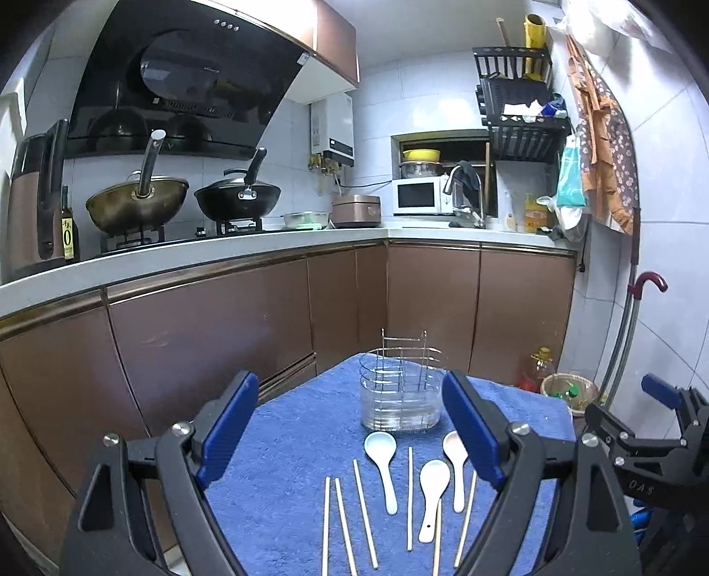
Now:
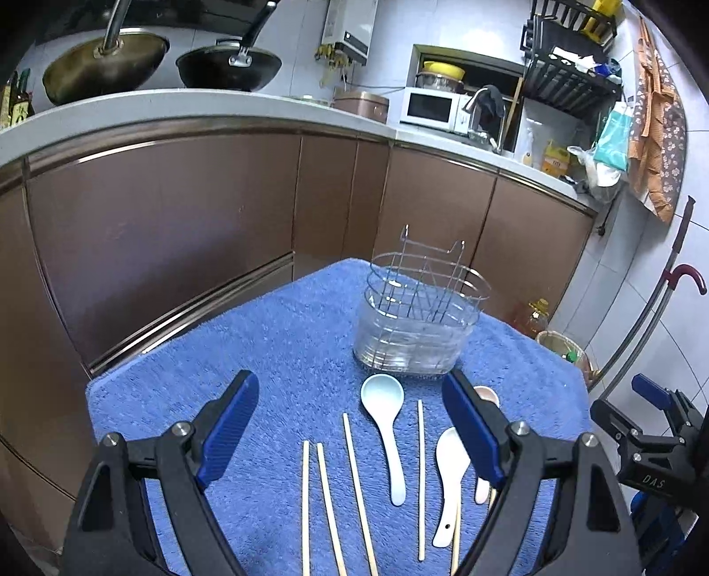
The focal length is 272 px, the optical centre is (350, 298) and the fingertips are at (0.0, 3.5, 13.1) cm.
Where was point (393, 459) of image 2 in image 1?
[388, 486]
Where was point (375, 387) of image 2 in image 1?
[374, 441]
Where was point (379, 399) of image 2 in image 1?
[378, 448]
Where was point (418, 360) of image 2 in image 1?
[405, 420]
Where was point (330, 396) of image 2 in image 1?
[345, 450]
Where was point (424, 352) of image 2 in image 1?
[408, 413]
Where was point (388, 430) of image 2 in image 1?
[385, 468]
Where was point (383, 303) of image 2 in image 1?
[373, 385]
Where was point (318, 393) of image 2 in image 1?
[337, 449]
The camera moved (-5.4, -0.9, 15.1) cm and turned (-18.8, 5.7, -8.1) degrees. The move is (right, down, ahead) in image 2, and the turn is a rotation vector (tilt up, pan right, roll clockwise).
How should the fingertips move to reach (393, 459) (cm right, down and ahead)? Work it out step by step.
Same point in image 1: (388, 486)
Lens distortion: too large to triangulate
Estimated depth ≈ 22.9 cm
Right of the camera ≈ 4.1 cm
Down from the camera ≈ 15.7 cm
Offset = (right, down, depth) - fingertips = (4.1, 15.7, 22.9) - (0.0, 3.5, 13.1) = (4.1, 12.2, 9.8) cm
Is that point where the fingertips would close? no
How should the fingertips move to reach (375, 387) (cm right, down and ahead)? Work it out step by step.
Same point in image 1: (374, 441)
Lens distortion: too large to triangulate
Estimated depth ≈ 29.3 cm
Right of the camera ≈ 2.8 cm
Down from the camera ≈ 10.0 cm
Offset = (right, down, depth) - fingertips = (2.8, 10.0, 29.3) - (0.0, 3.5, 13.1) = (2.8, 6.5, 16.2) cm
Is that point where the fingertips would close? no
